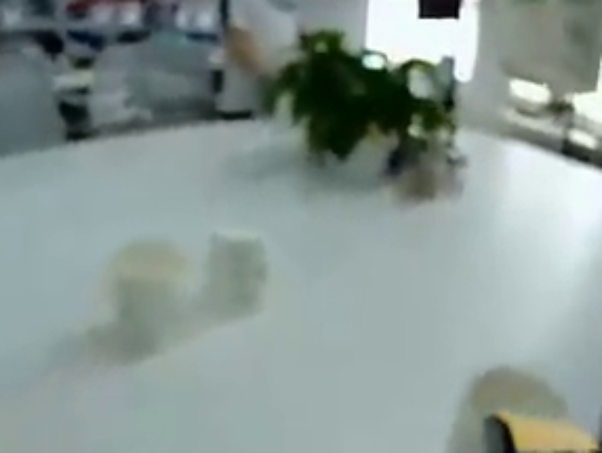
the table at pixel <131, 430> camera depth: 11 in
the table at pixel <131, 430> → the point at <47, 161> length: 32 in
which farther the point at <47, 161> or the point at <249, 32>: the point at <249, 32>
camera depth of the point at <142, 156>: 38 in
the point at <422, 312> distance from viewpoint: 20 in
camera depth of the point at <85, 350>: 14 in
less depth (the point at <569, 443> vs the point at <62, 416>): the point at <569, 443>
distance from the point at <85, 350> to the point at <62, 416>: 3 in
